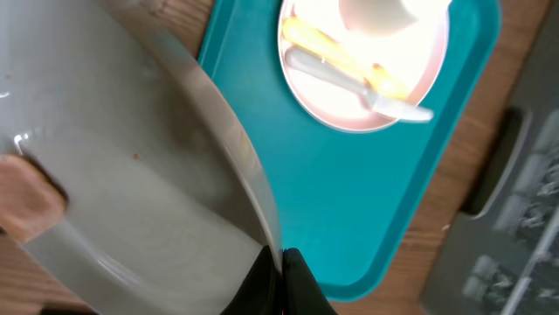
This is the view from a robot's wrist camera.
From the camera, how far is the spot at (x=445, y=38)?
302mm.

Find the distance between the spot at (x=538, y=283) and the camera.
302mm.

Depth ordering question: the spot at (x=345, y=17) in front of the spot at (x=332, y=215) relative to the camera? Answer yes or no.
Yes.

